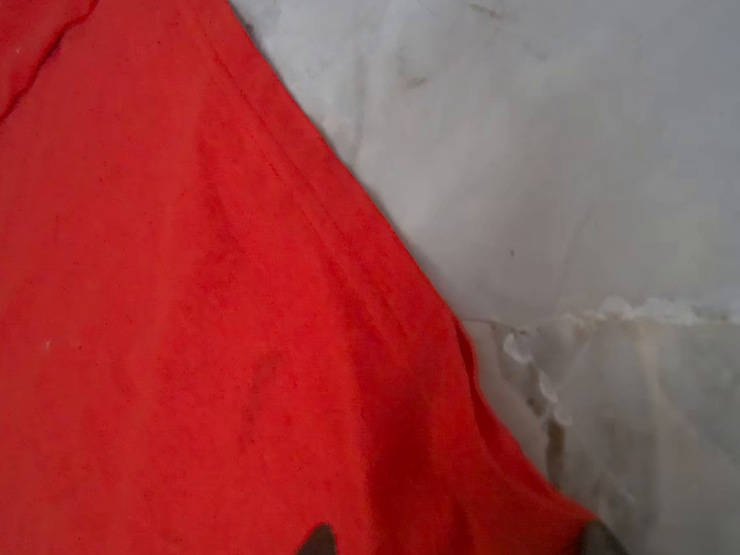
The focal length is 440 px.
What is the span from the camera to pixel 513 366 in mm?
104

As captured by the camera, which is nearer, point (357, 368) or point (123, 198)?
point (357, 368)

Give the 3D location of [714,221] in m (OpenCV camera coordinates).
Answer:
(0.075, -0.012, 0.083)

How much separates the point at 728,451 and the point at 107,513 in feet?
0.662

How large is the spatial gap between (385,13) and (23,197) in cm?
21.0

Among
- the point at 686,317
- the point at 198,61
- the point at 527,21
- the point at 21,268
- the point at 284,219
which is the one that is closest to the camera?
the point at 686,317

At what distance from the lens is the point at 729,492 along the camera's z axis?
74 mm

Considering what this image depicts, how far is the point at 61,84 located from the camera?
25.8 cm

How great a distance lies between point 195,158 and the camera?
0.610 feet

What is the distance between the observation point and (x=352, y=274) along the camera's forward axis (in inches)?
5.31

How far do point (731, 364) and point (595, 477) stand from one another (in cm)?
3.7

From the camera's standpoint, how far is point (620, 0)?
0.340 ft

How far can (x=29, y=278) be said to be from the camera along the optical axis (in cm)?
24.3

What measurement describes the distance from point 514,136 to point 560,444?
75 mm

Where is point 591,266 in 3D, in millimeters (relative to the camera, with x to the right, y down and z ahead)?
(53, -3, 97)

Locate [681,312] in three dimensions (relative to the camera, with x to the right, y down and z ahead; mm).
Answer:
(68, 7, 84)

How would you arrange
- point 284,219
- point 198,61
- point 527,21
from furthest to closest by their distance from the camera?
1. point 198,61
2. point 284,219
3. point 527,21

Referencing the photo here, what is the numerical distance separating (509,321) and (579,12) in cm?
7.9

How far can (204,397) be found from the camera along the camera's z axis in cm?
16.2

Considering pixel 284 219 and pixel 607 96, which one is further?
pixel 284 219

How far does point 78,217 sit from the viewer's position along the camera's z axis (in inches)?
8.99

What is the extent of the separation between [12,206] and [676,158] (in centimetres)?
30.0

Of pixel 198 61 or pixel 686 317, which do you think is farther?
pixel 198 61
